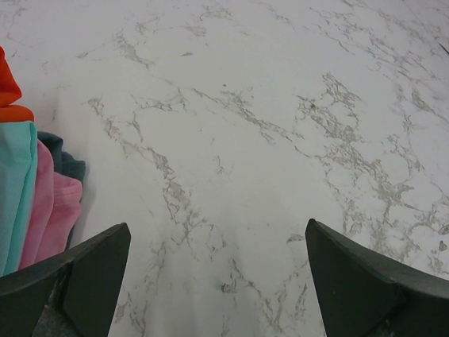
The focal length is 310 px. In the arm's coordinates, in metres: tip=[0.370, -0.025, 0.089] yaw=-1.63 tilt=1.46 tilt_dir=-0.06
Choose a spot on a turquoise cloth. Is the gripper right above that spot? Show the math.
Turquoise cloth: pixel (12, 160)
Going straight down, the gripper lands at: (217, 280)
Gap right in the picture: about -0.114 m
Gap up in the picture: about 0.041 m
Picture right, in the arm's axes = (cos(yaw), sin(yaw)) = (cos(-1.63), sin(-1.63)) = (-0.059, -0.998)
Picture up, in the arm's axes = (-sin(yaw), cos(yaw)) = (0.998, -0.059)
Move = gap right * picture right + gap up * picture up = -0.114 * (-0.059, -0.998) + 0.041 * (0.998, -0.059) = (0.048, 0.111) m
Target = tip + move = (0.370, -0.025) + (0.048, 0.111) = (0.418, 0.086) m
Length of the move = sqrt(0.048^2 + 0.111^2) = 0.121 m
Lined up (within 0.02 m)? 0.121 >= 0.02, so no
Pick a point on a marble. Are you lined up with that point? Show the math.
Marble: pixel (227, 122)
Going straight down, the gripper lands at: (217, 280)
Gap right in the picture: about 0.009 m
Gap up in the picture: about 0.144 m
Picture right, in the arm's axes = (cos(yaw), sin(yaw)) = (cos(-1.63), sin(-1.63)) = (-0.059, -0.998)
Picture up, in the arm's axes = (-sin(yaw), cos(yaw)) = (0.998, -0.059)
Move = gap right * picture right + gap up * picture up = 0.009 * (-0.059, -0.998) + 0.144 * (0.998, -0.059) = (0.143, -0.017) m
Target = tip + move = (0.370, -0.025) + (0.143, -0.017) = (0.513, -0.042) m
Length of the move = sqrt(0.143^2 + (-0.017)^2) = 0.144 m
Lined up (within 0.02 m)? 0.144 >= 0.02, so no
